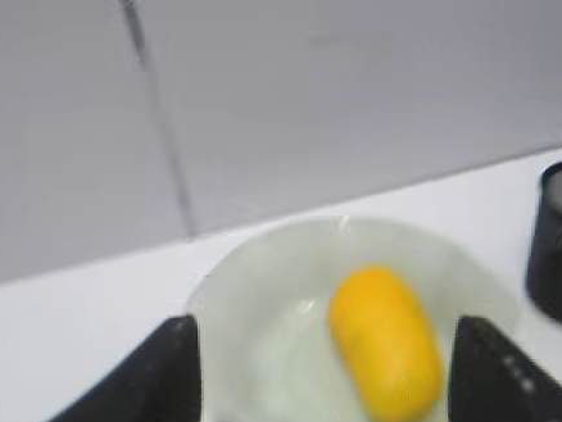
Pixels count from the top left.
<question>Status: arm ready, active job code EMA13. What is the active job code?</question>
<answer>EMA13</answer>
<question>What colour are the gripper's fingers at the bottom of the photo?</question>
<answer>Black</answer>
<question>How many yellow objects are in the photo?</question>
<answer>There is one yellow object.</answer>
<question>Between point (352, 249) and point (158, 394), which is further from where the shot was taken? Answer in JSON.</question>
<answer>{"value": "point (352, 249)"}</answer>
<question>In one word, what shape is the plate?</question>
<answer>Round</answer>
